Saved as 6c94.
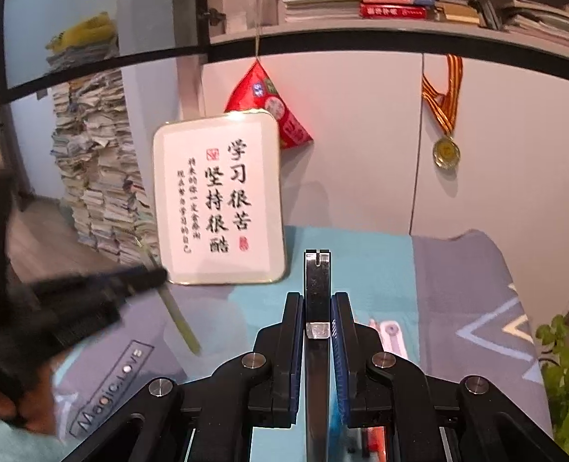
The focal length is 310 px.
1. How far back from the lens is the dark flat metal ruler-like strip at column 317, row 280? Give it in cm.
about 11.9 centimeters
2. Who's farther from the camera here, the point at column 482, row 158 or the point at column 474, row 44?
the point at column 482, row 158
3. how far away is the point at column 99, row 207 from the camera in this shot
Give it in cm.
about 125.0 centimeters
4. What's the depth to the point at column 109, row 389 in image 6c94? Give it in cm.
about 28.1 centimeters
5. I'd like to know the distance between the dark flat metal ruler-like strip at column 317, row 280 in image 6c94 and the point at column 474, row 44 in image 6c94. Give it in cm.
about 59.1 centimeters
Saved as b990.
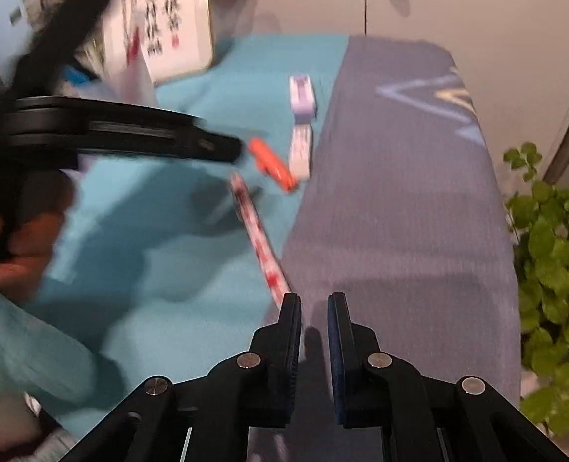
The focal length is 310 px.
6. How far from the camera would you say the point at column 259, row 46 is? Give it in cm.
about 42.9 centimeters
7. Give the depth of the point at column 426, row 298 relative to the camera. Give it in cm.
about 15.5 centimeters
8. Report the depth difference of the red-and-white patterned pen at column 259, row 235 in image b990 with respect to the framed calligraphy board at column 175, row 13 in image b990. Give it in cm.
about -15.0 centimeters
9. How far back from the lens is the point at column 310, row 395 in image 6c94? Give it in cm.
about 11.7 centimeters
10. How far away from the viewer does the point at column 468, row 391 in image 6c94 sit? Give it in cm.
about 5.8 centimeters
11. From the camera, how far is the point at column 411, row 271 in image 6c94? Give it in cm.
about 41.5 centimeters
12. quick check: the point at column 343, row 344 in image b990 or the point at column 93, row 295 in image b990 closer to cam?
the point at column 343, row 344 in image b990
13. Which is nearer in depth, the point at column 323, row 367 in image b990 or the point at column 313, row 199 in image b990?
the point at column 323, row 367 in image b990
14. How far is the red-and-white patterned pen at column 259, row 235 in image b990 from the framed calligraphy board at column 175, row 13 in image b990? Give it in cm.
about 38.6 centimeters
